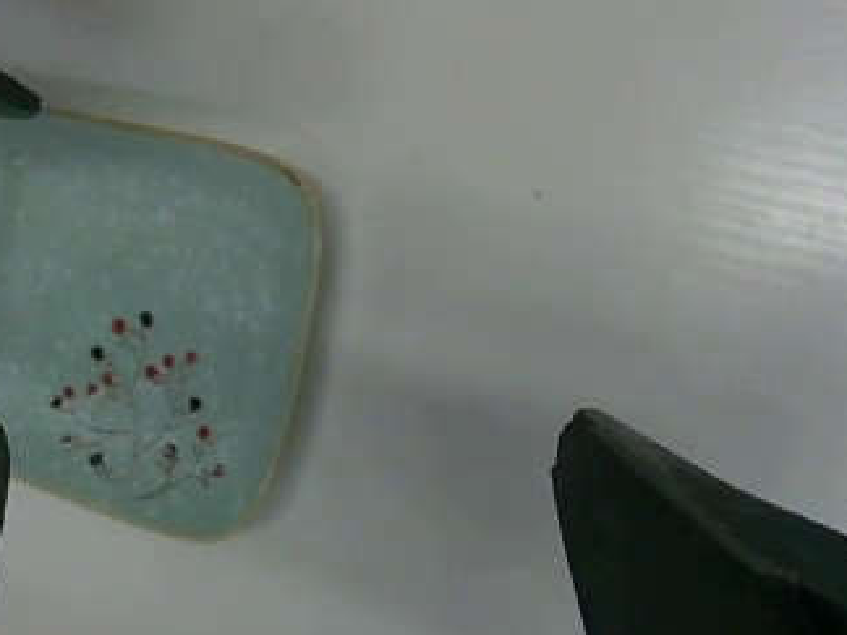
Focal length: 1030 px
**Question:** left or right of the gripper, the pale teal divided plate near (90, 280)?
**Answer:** Left.

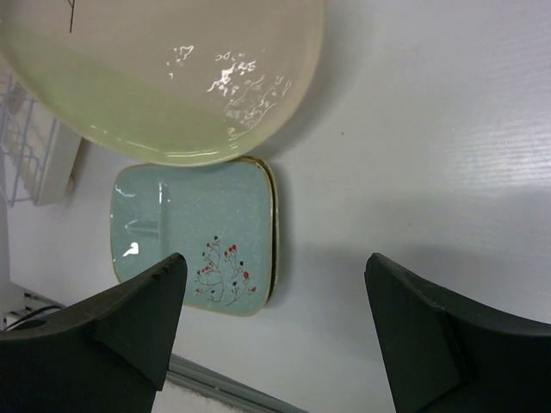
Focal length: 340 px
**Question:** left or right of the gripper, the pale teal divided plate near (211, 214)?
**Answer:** Left.

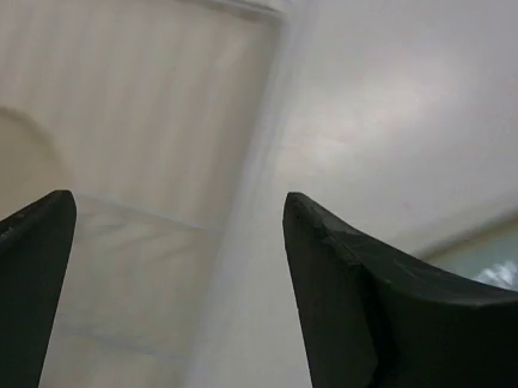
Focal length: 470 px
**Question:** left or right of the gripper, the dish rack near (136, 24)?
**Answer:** Left.

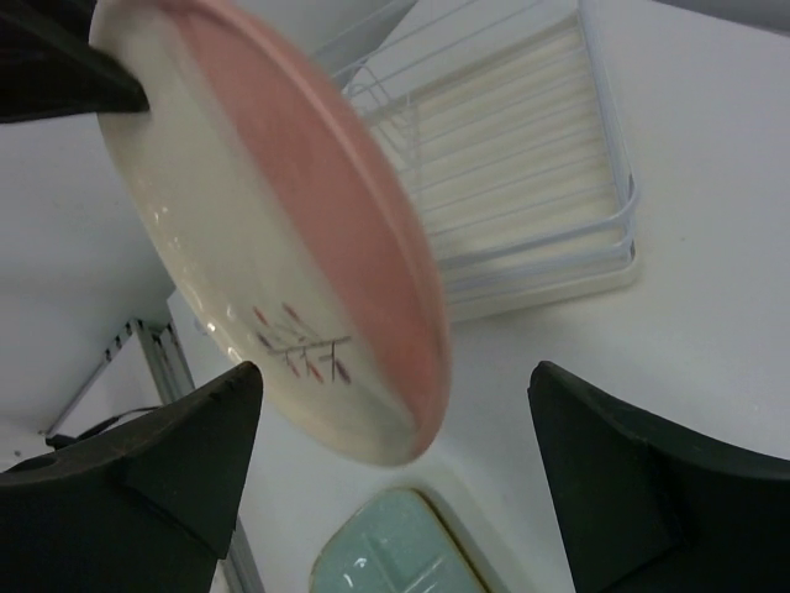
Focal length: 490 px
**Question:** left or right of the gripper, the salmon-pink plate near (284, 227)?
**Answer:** Left.

